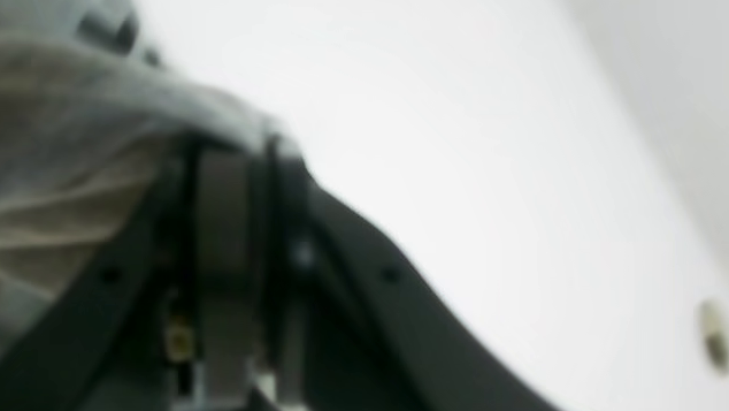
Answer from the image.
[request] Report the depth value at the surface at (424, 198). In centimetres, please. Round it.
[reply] ~41 centimetres.
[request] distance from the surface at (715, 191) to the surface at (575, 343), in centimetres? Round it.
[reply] ~29 centimetres.
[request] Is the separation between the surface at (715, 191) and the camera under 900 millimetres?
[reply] Yes.
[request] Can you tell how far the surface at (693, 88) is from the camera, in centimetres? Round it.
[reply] ~63 centimetres.
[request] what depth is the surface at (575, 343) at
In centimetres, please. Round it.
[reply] ~49 centimetres.
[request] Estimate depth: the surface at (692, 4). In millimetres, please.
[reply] ~588 millimetres.
